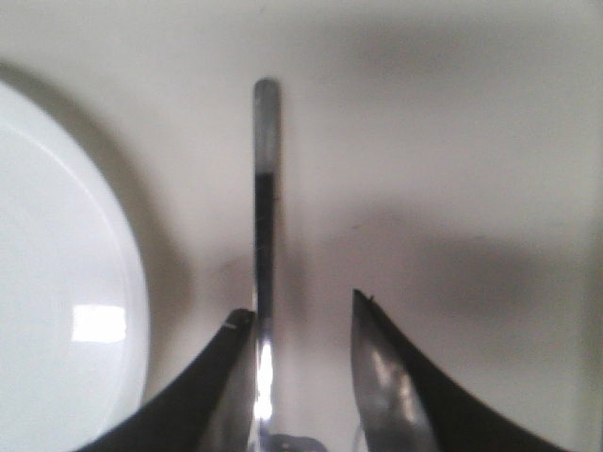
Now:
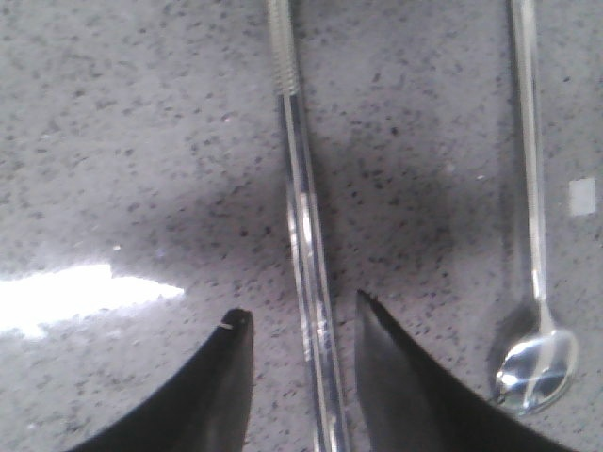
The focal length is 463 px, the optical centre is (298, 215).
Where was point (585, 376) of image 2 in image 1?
out of view
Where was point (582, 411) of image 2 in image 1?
out of view
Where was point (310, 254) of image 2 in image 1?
out of view
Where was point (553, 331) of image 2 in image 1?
out of view
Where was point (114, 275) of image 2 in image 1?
out of view
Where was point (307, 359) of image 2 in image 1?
out of view
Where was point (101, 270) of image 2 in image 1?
out of view
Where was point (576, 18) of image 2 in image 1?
out of view
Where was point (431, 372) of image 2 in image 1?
on the gripper
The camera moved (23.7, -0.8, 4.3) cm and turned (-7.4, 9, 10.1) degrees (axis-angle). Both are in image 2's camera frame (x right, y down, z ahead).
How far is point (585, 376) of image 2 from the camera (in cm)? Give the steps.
Same point in image 1: out of view, so can't triangulate
Estimated depth ~ 20.0 cm
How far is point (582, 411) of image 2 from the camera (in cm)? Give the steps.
Same point in image 1: out of view, so can't triangulate
Estimated depth ~ 20.2 cm
